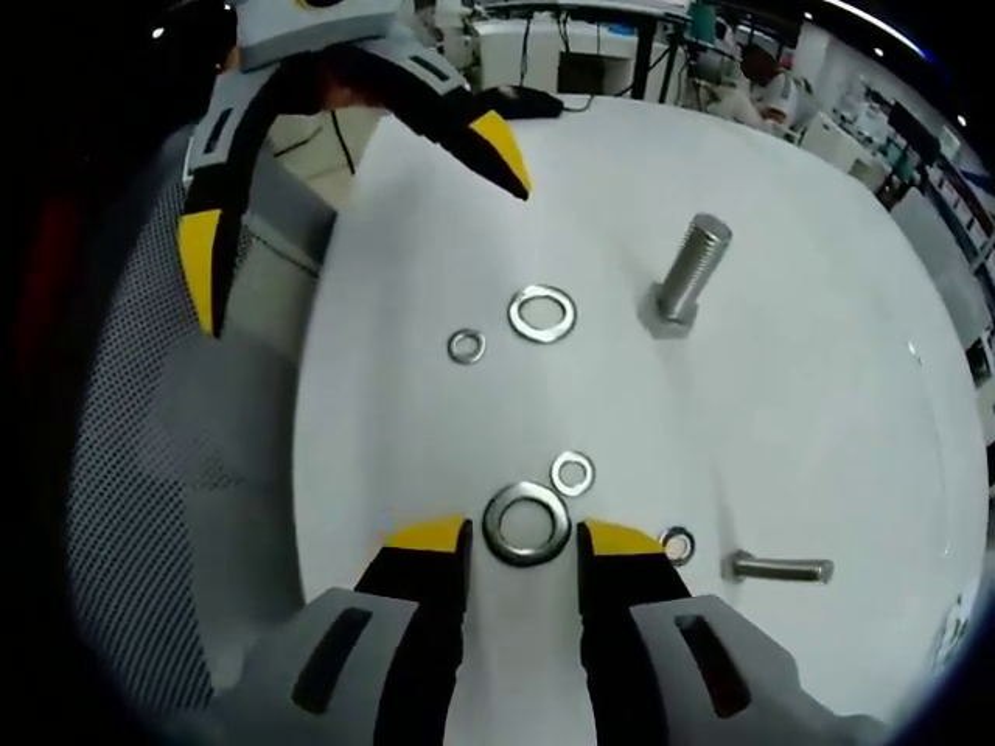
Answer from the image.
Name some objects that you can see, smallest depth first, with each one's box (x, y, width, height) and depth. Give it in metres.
metal bolt: [655, 213, 77, 116], 0.105 m
metal washer: [482, 482, 90, 85], 0.131 m
metal washer: [550, 451, 45, 46], 0.136 m
metal washer: [508, 284, 69, 59], 0.163 m

